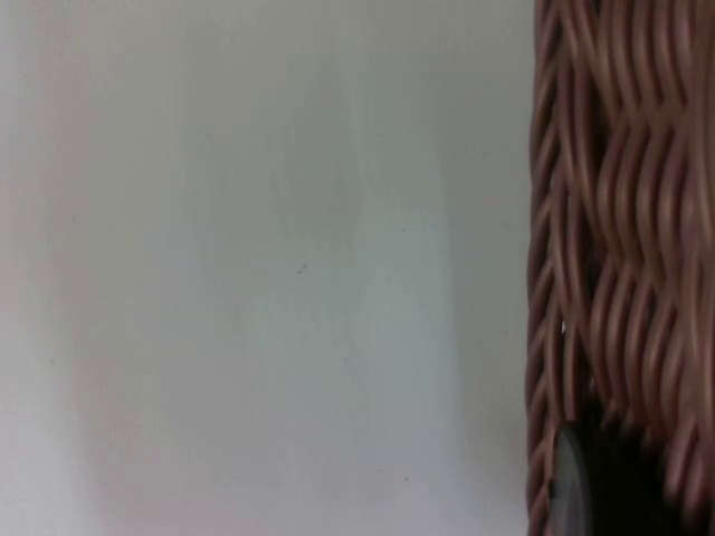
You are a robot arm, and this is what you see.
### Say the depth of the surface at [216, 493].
22.7 centimetres

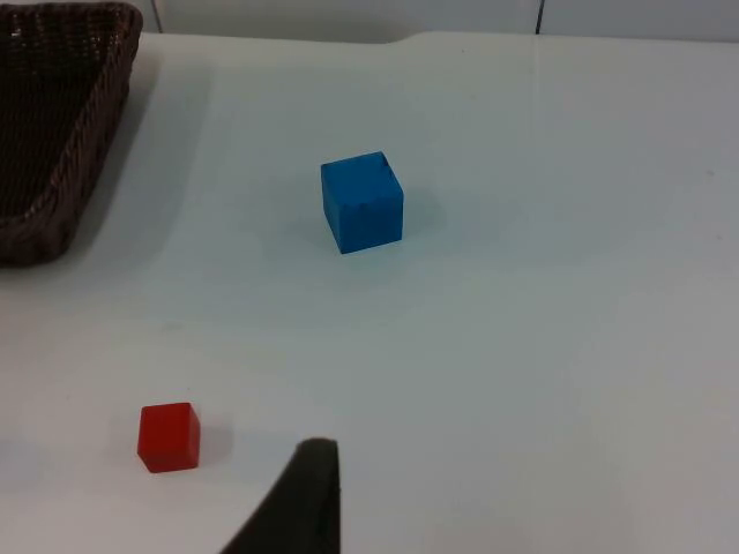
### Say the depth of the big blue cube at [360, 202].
49.4 centimetres

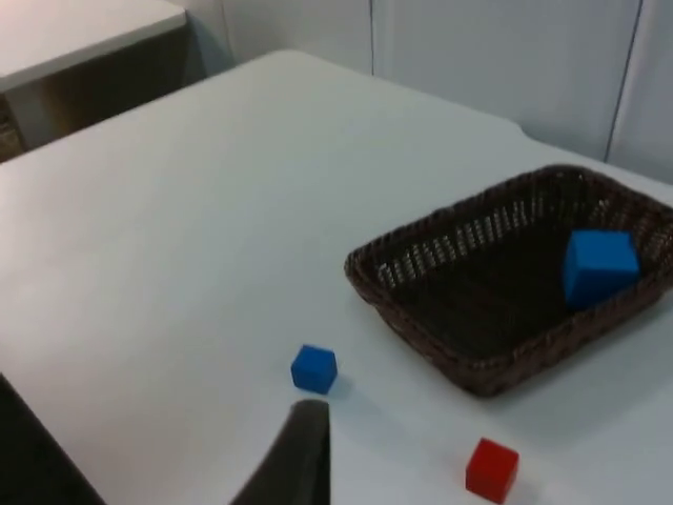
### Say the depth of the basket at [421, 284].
61.8 centimetres

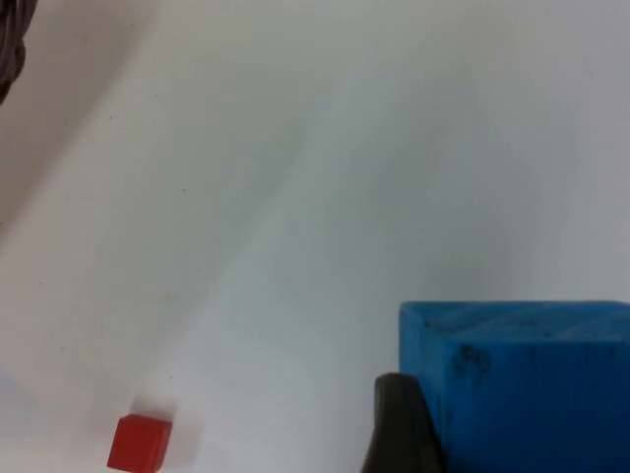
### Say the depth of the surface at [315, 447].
40.4 centimetres

